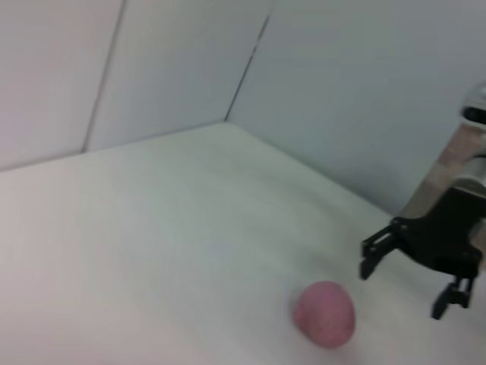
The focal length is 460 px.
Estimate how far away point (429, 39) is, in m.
0.785
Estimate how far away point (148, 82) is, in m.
0.658
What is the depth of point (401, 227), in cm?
45.2
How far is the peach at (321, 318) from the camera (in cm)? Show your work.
Actual size ~ 6.1 cm
Opposite edges: (305, 335), (347, 293)
Size in the image = sqrt((347 - 305)**2 + (335 - 293)**2) = 59 px
Distance = focal length * actual size / size in the image = 460 * 6.1 / 59 = 47.6 cm
